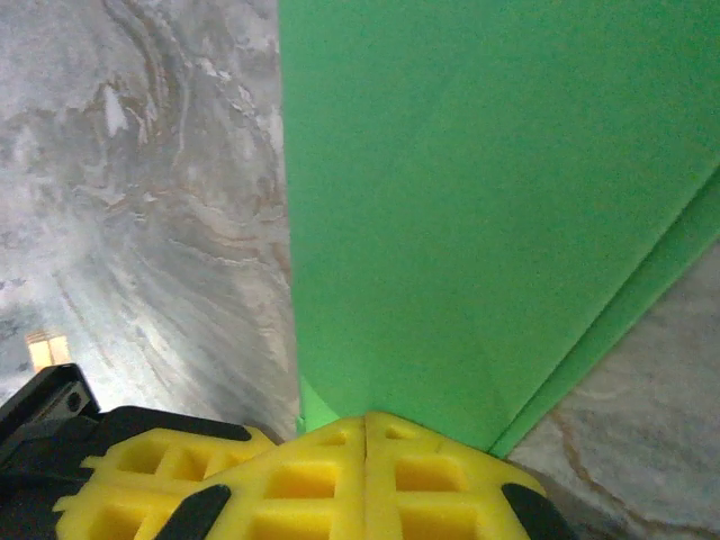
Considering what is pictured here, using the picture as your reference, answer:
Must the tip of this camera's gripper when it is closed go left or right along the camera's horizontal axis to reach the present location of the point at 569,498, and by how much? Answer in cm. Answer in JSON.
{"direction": "right", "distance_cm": 3.0}

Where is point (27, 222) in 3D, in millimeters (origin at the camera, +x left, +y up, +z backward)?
(286, 41, -372)

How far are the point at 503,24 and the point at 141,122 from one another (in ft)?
0.43

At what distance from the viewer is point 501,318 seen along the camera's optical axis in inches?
2.59

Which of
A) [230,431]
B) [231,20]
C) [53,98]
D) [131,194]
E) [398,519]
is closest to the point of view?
[398,519]

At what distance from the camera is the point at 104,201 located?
0.653 ft

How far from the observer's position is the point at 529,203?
59 mm

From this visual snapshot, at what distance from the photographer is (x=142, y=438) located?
114mm

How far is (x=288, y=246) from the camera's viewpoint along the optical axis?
4.04 inches

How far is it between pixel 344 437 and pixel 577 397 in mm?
41

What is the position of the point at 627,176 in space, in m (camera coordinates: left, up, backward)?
(-0.031, 0.011, -0.051)

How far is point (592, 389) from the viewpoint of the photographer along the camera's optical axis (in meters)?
0.06

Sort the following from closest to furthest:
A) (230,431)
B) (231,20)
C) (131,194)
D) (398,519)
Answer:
(398,519) < (231,20) < (230,431) < (131,194)

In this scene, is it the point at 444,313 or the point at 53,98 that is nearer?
the point at 444,313

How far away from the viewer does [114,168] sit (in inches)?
7.02

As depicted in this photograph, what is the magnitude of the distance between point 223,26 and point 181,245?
0.238ft

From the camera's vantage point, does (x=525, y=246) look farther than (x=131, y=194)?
No

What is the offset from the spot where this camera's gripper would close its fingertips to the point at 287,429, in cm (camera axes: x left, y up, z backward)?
(2.2, -1.0, -3.1)

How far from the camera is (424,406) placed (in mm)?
81

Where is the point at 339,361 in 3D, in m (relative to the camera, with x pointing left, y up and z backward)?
(0.005, -0.020, -0.097)

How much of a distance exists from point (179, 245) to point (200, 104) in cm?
5.2

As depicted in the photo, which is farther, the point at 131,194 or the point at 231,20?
the point at 131,194

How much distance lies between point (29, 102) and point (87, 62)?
128 mm

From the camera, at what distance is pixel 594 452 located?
0.06 meters

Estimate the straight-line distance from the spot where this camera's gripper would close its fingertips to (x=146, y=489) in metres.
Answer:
0.05

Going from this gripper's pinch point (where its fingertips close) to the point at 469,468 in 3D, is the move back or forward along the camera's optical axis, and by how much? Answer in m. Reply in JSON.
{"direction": "back", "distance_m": 0.025}

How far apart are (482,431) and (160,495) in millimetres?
75
